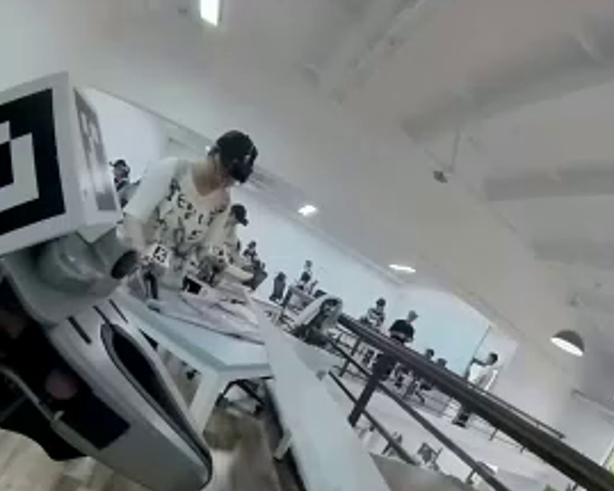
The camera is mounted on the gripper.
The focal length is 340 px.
(1) is the surface at <172, 428> nearer to camera compared to the surface at <546, 115>
Answer in JSON.
Solution: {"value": true}
(2) Estimate the true distance between the surface at <546, 115> and the surface at <94, 467>. Measure in feet. Answer in JSON.
Solution: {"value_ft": 13.6}
(3) Can you tell how far the surface at <300, 167> is from the camera, in feet? Answer in JSON.
Solution: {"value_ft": 14.7}
(4) How far back from the lens is the surface at <94, 467>, in feet? Answer in JSON.
Solution: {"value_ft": 3.8}
